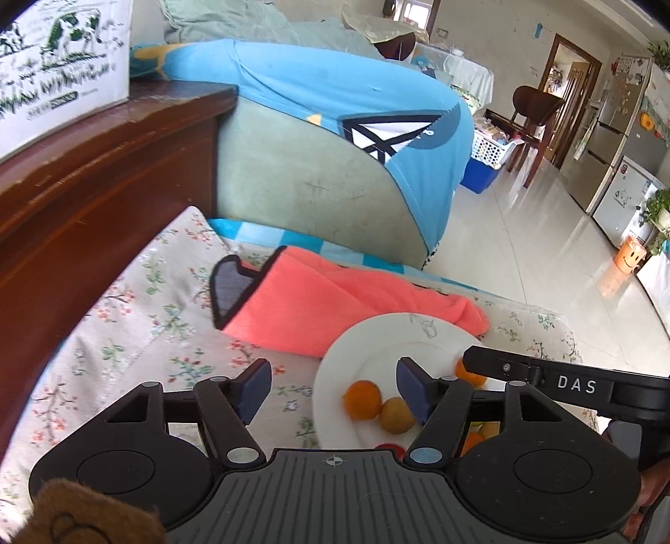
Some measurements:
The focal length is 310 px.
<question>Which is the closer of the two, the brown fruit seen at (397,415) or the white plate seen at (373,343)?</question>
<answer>The closer one is the brown fruit.</answer>
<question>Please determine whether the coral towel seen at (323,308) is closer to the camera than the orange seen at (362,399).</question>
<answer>No</answer>
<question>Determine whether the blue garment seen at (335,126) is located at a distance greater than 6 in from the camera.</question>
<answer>Yes</answer>
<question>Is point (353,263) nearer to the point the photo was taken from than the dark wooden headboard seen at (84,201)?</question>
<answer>No</answer>
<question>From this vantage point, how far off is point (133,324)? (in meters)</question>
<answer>0.241 m, roughly.</answer>
